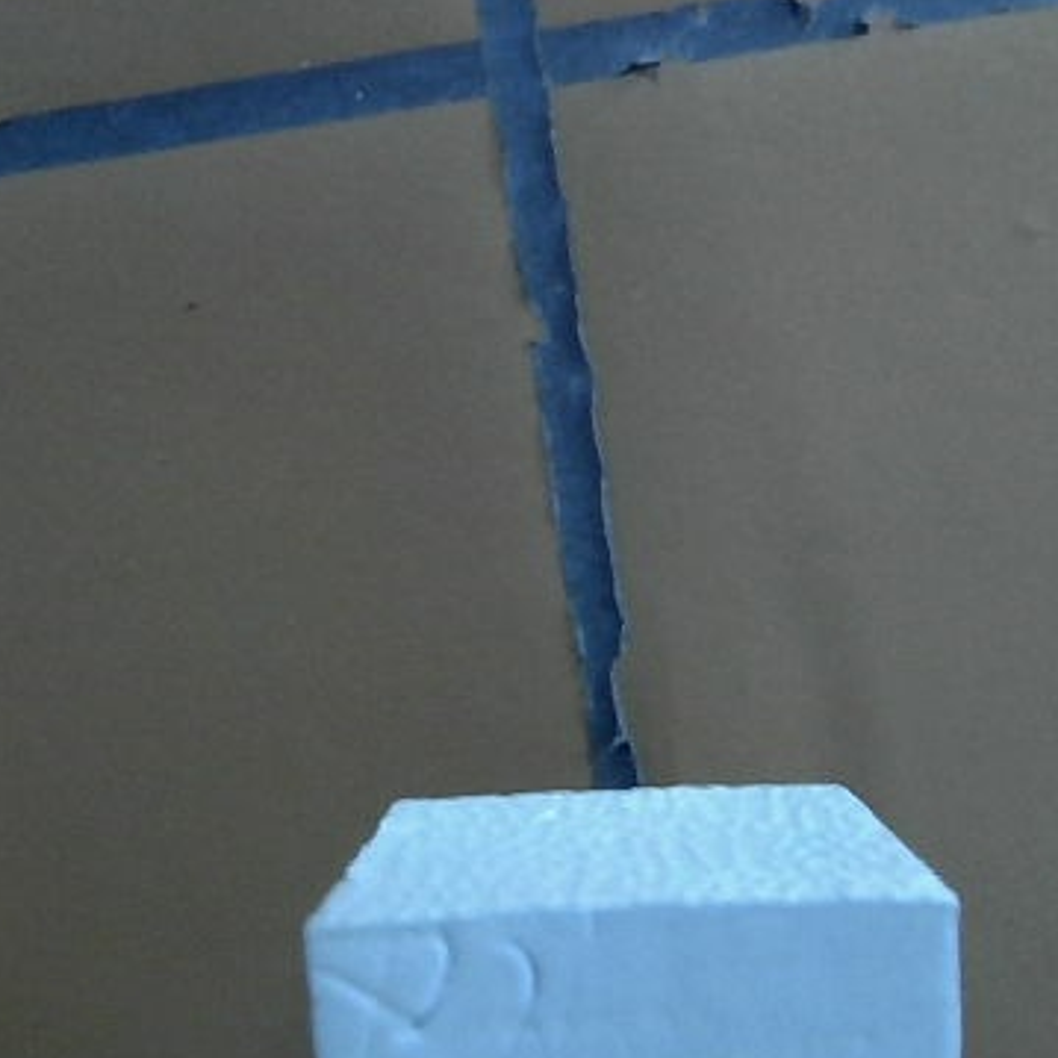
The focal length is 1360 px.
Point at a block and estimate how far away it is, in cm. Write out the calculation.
Position in the image: (652, 1000)
Edges: (313, 1000), (959, 1000)
Size in the image = 959 - 313 = 646 px
Physical size ≈ 4.4 cm
Distance from the camera = focal length · physical size / size in the image = 1360 · 4.4 / 646 = 9.3 cm
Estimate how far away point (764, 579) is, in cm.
22.6
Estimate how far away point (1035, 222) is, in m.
0.22
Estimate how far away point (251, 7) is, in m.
0.23
